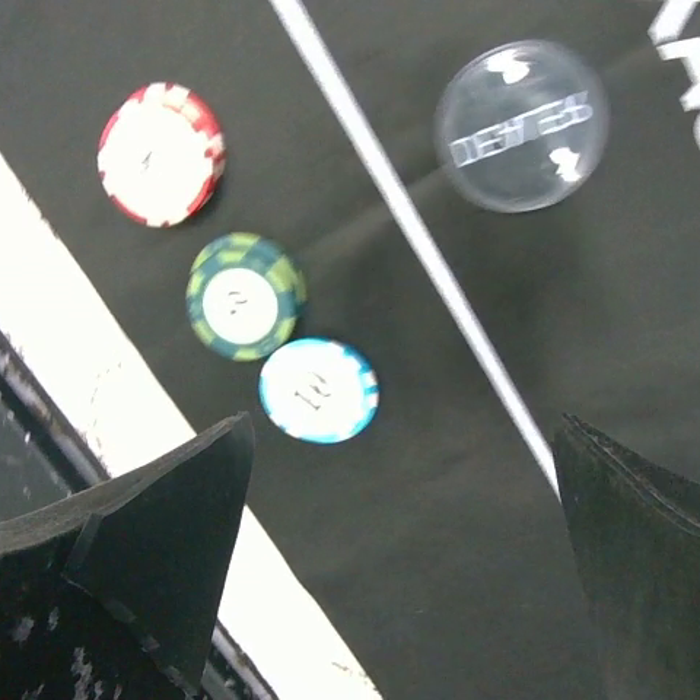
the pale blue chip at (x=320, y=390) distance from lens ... 213 millimeters
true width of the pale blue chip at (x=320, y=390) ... 45 millimeters
